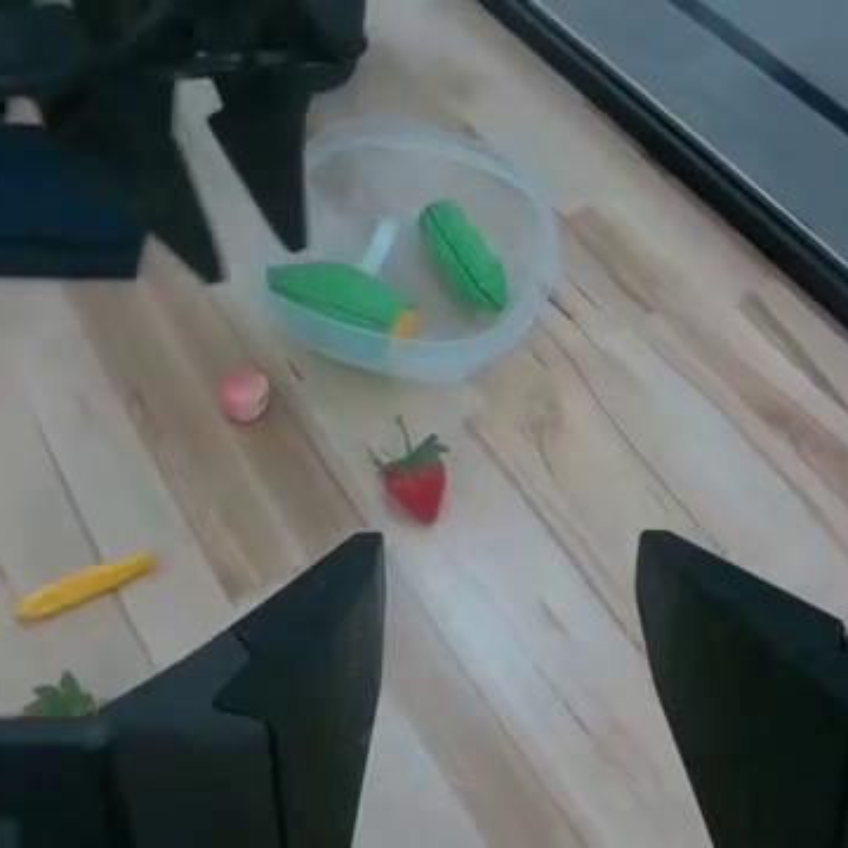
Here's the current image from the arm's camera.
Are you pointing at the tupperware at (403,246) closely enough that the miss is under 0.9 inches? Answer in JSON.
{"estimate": false}
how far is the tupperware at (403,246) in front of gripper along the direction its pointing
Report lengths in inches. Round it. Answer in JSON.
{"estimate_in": 16}
